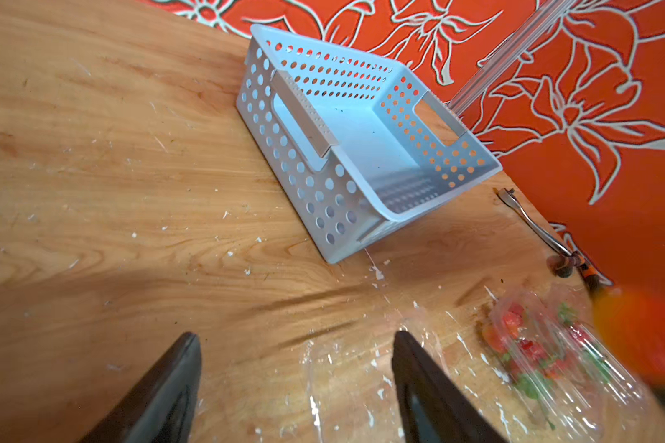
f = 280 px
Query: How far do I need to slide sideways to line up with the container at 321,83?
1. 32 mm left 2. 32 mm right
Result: 2
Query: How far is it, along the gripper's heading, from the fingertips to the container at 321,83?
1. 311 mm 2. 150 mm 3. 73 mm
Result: 1
